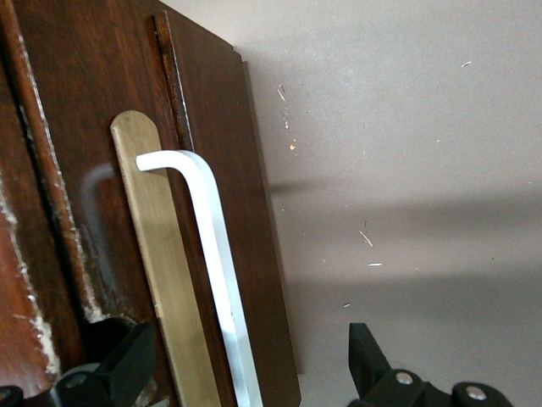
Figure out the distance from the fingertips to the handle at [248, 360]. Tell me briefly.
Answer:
approx 0.6 inches
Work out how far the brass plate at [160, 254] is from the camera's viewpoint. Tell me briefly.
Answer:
Looks like 6.2 inches.
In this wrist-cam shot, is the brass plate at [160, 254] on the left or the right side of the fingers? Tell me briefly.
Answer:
Left, that's it.
